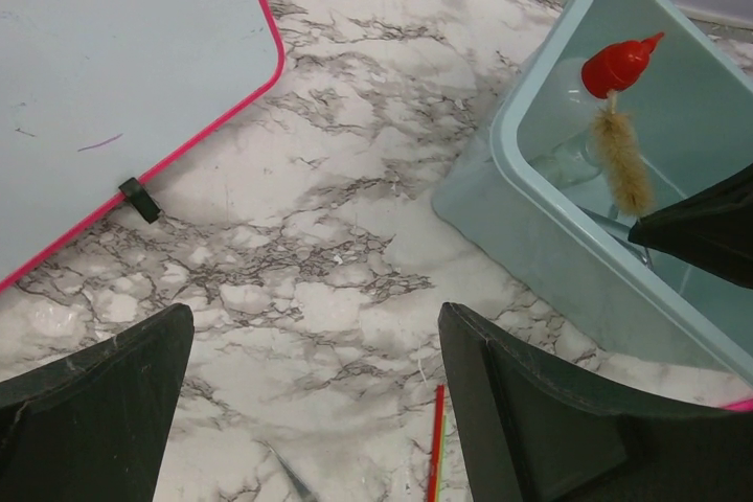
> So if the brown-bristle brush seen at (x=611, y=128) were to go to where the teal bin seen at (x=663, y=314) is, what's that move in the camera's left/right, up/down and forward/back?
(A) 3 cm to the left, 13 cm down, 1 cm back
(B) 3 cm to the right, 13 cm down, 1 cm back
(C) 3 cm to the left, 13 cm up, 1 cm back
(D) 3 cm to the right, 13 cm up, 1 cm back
B
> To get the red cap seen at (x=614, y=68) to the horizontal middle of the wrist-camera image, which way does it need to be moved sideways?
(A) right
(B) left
B
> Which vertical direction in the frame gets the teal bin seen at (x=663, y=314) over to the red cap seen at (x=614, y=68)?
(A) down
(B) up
B
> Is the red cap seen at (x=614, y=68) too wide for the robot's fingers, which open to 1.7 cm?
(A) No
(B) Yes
B
